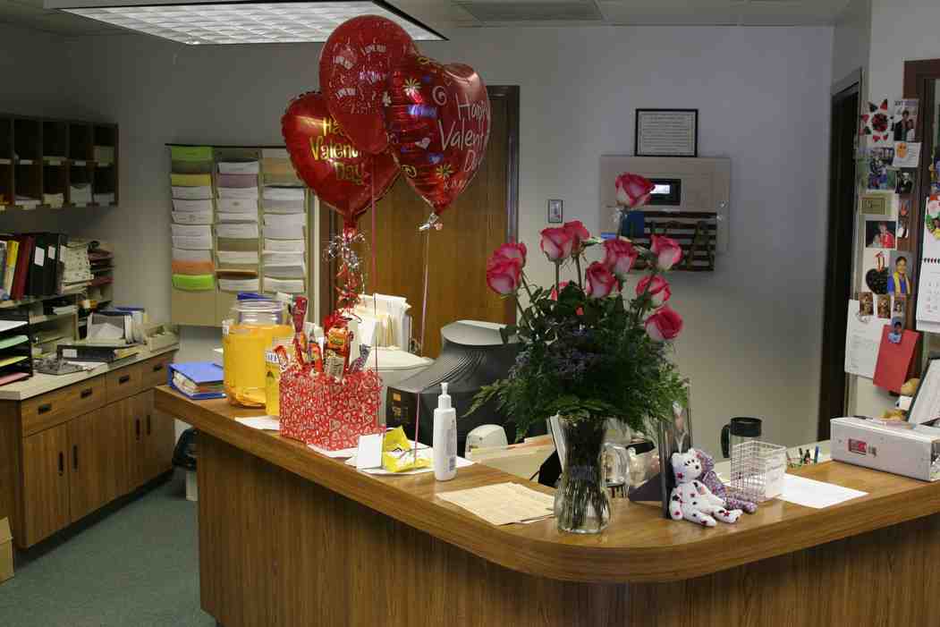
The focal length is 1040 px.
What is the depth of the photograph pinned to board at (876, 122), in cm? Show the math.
Edges: (875, 102), (875, 146)
Real size ≈ 18.1 cm
Size in pixels = 146 − 102 = 44 px
Depth = focal length × real size ÷ size in pixels = 1040 × 18.1 ÷ 44 = 427.8 cm
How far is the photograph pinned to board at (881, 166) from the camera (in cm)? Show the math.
Edges: (881, 147), (881, 190)
Real size ≈ 17.7 cm
Size in pixels = 190 − 147 = 43 px
Depth = focal length × real size ÷ size in pixels = 1040 × 17.7 ÷ 43 = 428.1 cm
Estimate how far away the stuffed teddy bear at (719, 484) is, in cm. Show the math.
Edges: (694, 450), (753, 512)
Real size ≈ 19.8 cm
Size in pixels = √((753 − 694)² + (512 − 450)²) = 86 px
Depth = focal length × real size ÷ size in pixels = 1040 × 19.8 ÷ 86 = 239.4 cm
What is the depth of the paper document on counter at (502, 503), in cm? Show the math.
Edges: (436, 494), (553, 513)
Real size ≈ 28.3 cm
Size in pixels = √((553 − 436)² + (513 − 494)²) = 119 px
Depth = focal length × real size ÷ size in pixels = 1040 × 28.3 ÷ 119 = 247.3 cm
